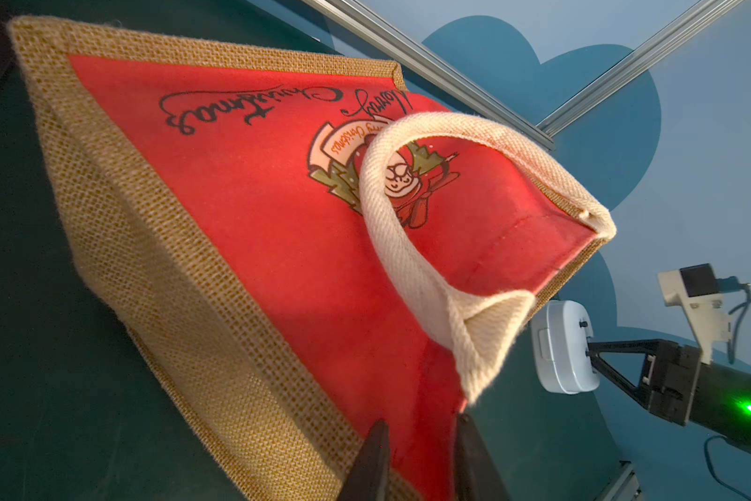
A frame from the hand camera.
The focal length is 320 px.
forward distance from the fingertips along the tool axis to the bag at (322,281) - 41 millimeters
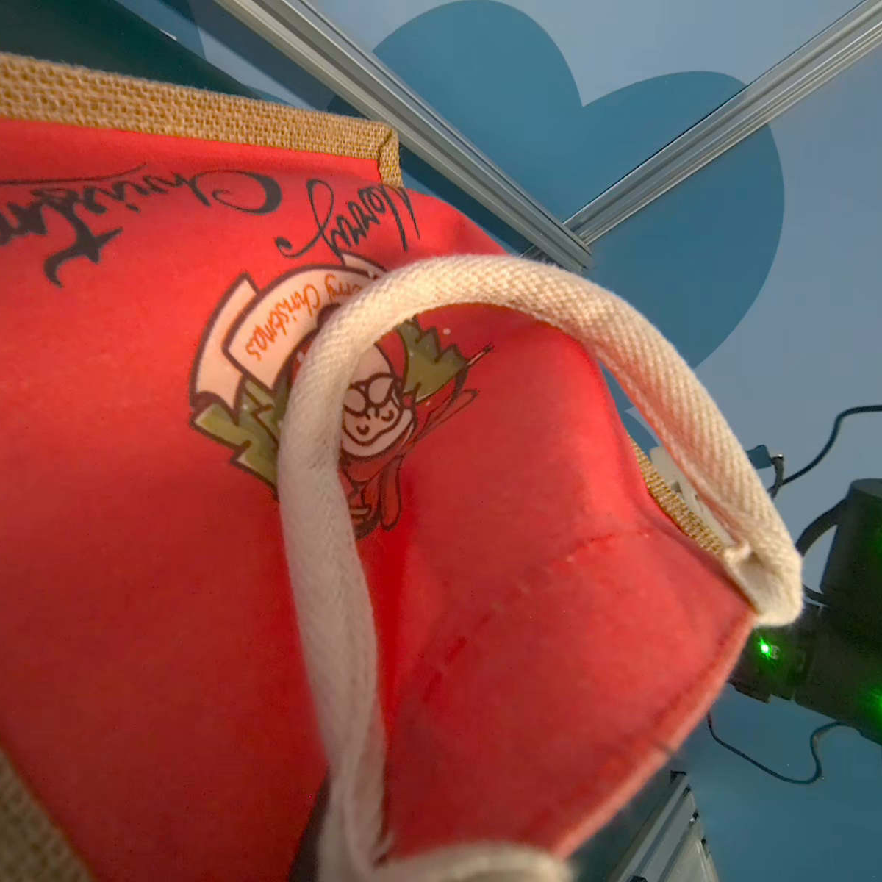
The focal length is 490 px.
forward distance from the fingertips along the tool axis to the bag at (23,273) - 49 millimeters
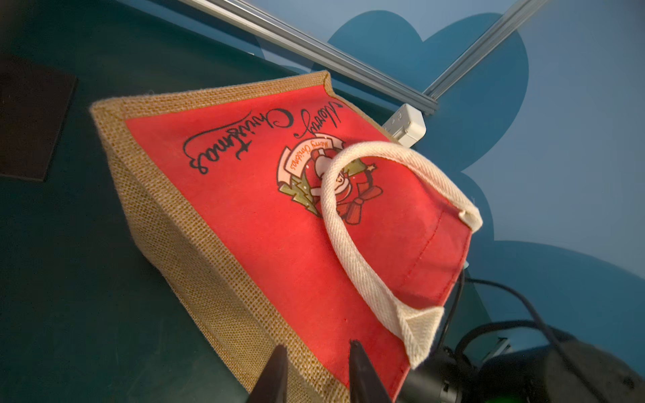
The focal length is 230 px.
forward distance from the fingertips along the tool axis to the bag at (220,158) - 90 millimeters
